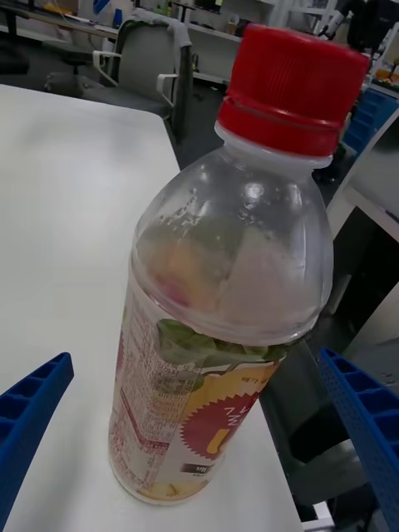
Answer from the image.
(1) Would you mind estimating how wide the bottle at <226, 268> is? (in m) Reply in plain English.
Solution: The real width of the bottle at <226, 268> is roughly 0.062 metres.
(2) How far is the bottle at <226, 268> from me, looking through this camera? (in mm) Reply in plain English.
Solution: In this image, the depth of the bottle at <226, 268> is roughly 85 millimetres.
